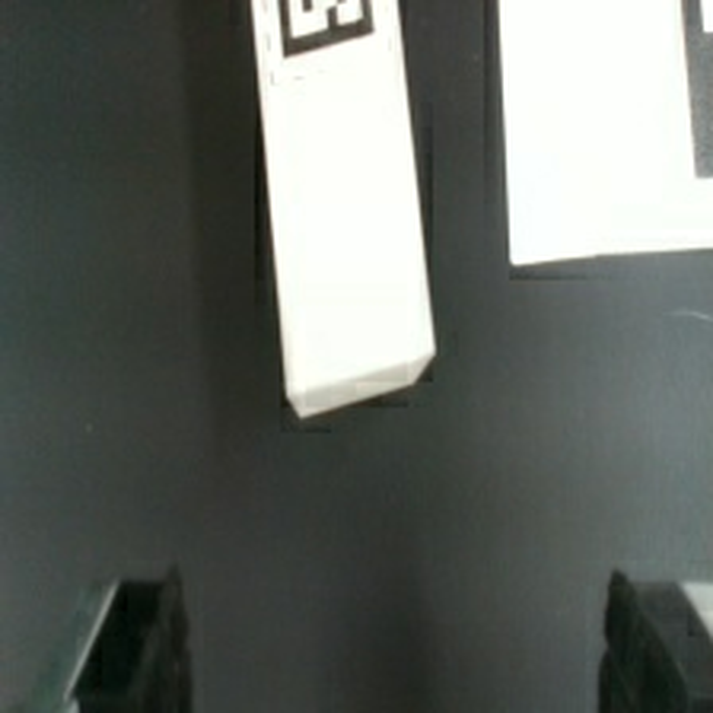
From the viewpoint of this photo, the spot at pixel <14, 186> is 5.3 inches away.
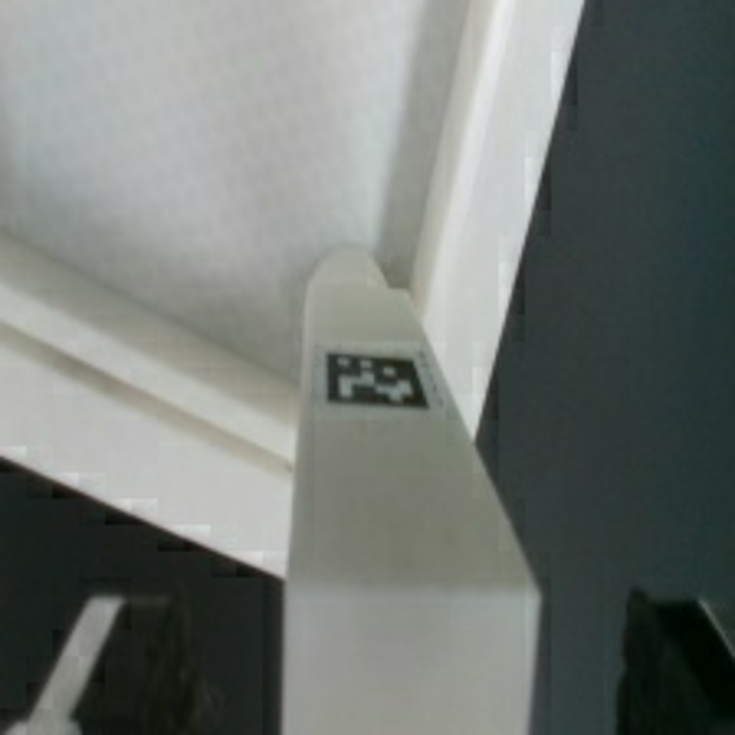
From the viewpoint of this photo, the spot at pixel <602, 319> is 8.2 inches away.
